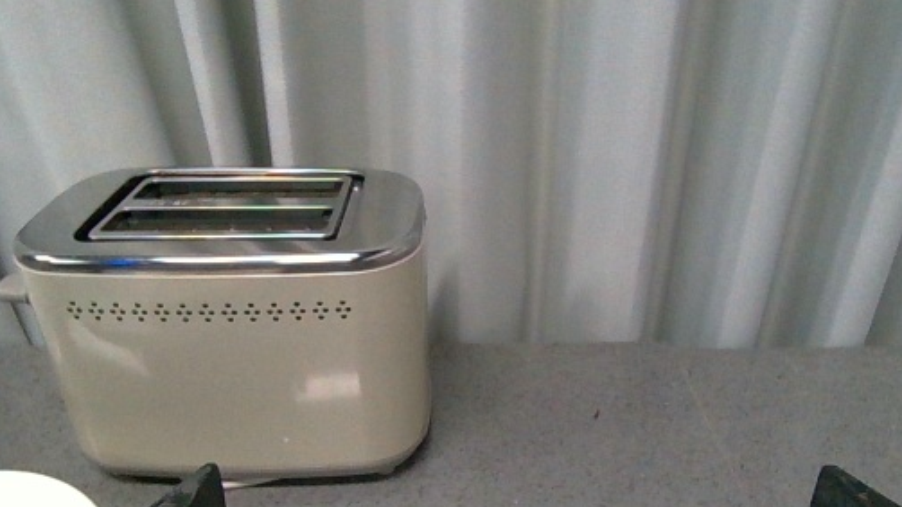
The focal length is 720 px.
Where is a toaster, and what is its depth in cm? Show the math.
Location: (234, 313)
Edges: (40, 325), (424, 325)
Size in pixels = 424 - 40 = 384 px
Actual size ≈ 23.8 cm
Distance from the camera = focal length × actual size / size in pixels = 720 × 23.8 / 384 = 44.6 cm
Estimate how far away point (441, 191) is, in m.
0.620
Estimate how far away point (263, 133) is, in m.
0.607
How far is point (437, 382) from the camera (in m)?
0.621
